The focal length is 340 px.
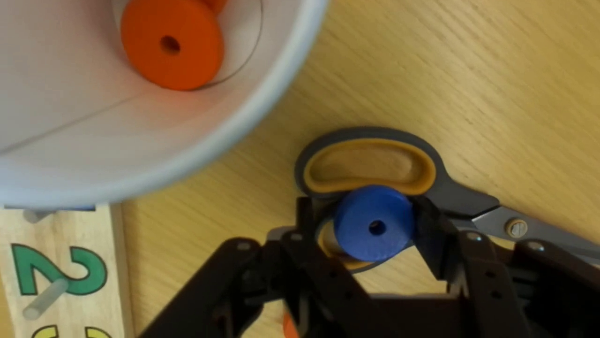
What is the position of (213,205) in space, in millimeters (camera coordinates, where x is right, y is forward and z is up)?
(-44, 173, -17)

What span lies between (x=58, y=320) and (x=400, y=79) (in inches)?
8.04

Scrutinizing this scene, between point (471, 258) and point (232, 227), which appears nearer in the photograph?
point (471, 258)

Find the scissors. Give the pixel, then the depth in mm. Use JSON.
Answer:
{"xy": [370, 164], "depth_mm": 167}

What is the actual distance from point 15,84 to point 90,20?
0.056 meters

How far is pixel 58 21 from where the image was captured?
10.6cm

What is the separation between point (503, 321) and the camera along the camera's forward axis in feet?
0.251

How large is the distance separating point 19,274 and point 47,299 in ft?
0.079

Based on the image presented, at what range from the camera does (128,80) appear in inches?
4.81

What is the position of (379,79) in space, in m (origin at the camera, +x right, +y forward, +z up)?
(0.036, 0.158, 0.042)

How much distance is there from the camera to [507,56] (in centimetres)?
15.7

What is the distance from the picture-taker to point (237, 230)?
0.178 m

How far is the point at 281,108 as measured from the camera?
16.0 centimetres

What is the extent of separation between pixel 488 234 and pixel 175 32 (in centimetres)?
17.5

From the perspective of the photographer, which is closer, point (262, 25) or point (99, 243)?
point (262, 25)

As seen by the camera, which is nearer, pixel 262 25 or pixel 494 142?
pixel 262 25

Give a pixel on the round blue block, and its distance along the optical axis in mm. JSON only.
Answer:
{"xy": [375, 235], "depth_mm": 156}

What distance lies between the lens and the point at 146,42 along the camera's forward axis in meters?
0.125

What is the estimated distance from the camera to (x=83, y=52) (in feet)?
0.364
